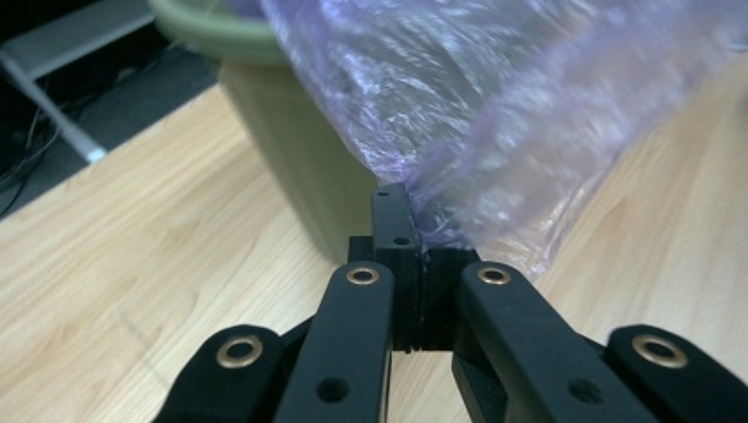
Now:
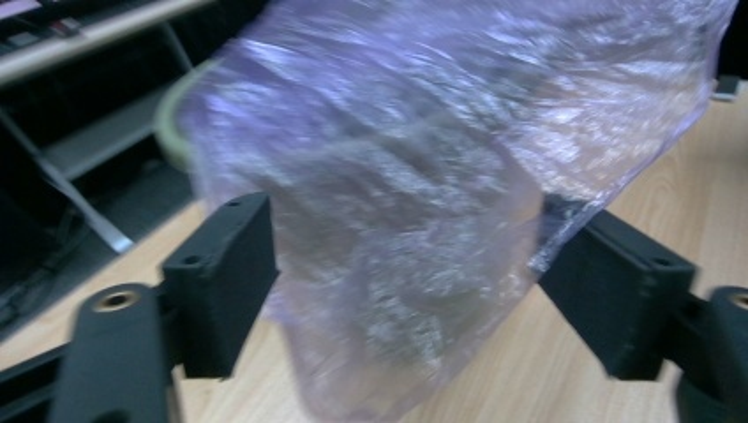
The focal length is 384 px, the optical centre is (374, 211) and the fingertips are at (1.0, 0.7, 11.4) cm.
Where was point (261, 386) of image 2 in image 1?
[254, 288]
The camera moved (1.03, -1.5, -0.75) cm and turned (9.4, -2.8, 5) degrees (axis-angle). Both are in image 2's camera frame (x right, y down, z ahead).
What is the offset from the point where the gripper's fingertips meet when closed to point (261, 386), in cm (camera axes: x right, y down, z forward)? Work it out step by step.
Match in image 1: (254, 288)
Lens distortion: small, but the shift is too small to rely on once the turn is undone
Estimated depth ~ 28.8 cm
Right of the camera = (x - centre x) * depth / focal length = (261 - 374) * 28.8 / 384 = -8.5 cm
Down from the camera = (y - centre y) * depth / focal length = (386 - 211) * 28.8 / 384 = 13.1 cm
From the fingertips = (right, down, depth) - fingertips = (-8.5, 13.1, 28.8) - (1.0, 0.7, 11.4) = (-9.5, 12.4, 17.4) cm
If I closed now, would that point be between the fingertips? no
